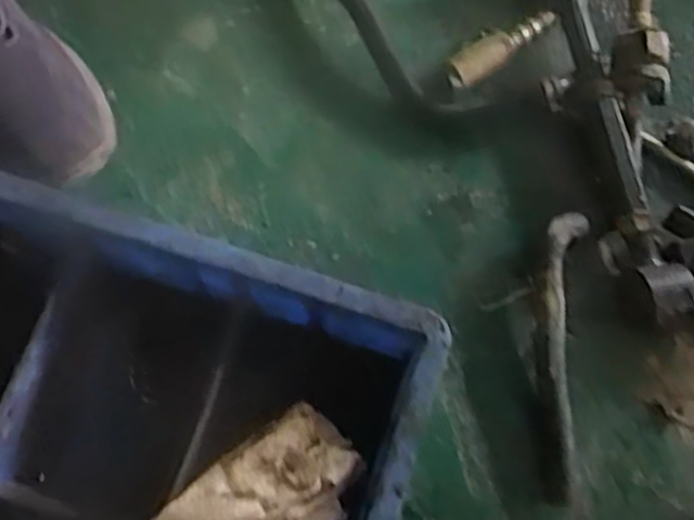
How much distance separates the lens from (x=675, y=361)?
512 mm

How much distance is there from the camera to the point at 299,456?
1.400 feet

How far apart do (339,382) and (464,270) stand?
11.4cm

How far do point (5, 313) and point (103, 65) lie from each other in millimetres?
190

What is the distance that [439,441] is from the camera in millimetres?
501

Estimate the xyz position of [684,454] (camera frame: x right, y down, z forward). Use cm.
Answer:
(21.2, 12.2, 49.9)

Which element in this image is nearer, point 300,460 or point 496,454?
point 300,460

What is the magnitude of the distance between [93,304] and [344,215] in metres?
0.172

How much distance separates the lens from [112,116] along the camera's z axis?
1.813 ft

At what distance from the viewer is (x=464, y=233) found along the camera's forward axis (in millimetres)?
539

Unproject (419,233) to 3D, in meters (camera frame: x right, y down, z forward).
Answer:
(0.049, -0.018, 0.541)

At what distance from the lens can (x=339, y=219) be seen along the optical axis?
0.539 meters

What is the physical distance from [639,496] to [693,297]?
0.127 m

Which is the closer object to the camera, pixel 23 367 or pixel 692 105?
pixel 23 367

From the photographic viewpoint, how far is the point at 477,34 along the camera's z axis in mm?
576

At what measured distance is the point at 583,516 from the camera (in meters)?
0.484

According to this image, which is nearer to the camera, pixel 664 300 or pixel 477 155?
pixel 664 300

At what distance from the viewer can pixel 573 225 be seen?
51.1 cm

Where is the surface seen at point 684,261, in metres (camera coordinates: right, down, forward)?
(0.213, 0.001, 0.499)

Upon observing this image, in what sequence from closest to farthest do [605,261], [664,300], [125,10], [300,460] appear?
[300,460] → [664,300] → [605,261] → [125,10]

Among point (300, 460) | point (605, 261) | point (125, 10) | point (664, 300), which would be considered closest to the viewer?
point (300, 460)

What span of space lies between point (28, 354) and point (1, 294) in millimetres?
84

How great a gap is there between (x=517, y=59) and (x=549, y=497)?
0.301 metres
